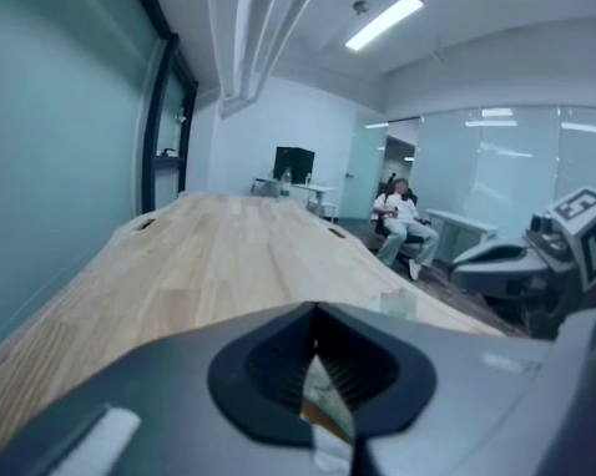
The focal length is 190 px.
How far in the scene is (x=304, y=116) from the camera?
3079 mm

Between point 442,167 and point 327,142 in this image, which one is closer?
point 442,167

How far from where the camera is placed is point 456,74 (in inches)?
69.05

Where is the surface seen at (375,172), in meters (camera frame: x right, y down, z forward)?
(1.815, -1.503, 3.960)

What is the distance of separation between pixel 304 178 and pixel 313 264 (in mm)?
2411

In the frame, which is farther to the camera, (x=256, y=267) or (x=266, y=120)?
(x=266, y=120)

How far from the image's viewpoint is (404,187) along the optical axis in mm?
2255

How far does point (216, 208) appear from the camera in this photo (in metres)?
0.842

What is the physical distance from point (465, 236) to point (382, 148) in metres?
2.711

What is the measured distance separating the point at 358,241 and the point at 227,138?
3.104 m

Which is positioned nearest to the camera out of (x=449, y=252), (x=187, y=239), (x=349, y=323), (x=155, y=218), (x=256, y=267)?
(x=349, y=323)

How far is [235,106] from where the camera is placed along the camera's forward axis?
8.794 ft

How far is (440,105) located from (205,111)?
370.3 centimetres

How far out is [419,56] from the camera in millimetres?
2117

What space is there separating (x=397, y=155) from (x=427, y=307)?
4296 mm

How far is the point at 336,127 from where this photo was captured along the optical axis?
3.327m

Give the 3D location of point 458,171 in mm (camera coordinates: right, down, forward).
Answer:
(2492, -969, 2213)

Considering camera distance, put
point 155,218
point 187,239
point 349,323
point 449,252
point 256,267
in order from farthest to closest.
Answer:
point 449,252 → point 155,218 → point 187,239 → point 256,267 → point 349,323

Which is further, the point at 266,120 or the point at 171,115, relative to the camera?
the point at 266,120

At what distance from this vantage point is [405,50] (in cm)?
207.3

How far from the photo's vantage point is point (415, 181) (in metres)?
3.007

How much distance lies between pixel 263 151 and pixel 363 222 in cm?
271.3

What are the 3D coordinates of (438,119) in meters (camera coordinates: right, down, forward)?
(2.466, -2.034, 2.368)
